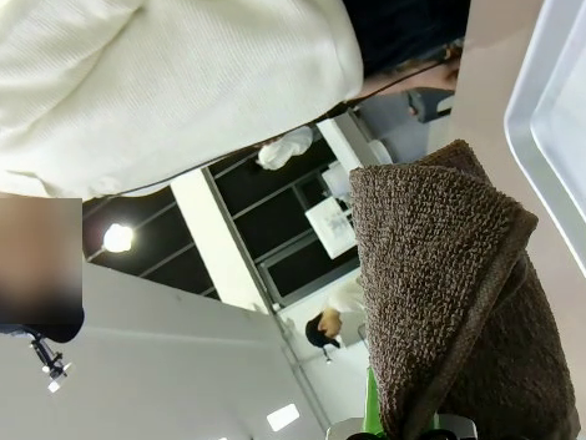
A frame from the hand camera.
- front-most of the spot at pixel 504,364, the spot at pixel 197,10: the spot at pixel 504,364
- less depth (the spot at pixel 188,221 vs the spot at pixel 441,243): the spot at pixel 441,243
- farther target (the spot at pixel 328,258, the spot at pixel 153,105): the spot at pixel 328,258
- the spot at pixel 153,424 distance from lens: 2542 mm
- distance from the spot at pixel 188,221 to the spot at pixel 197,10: 5646 mm
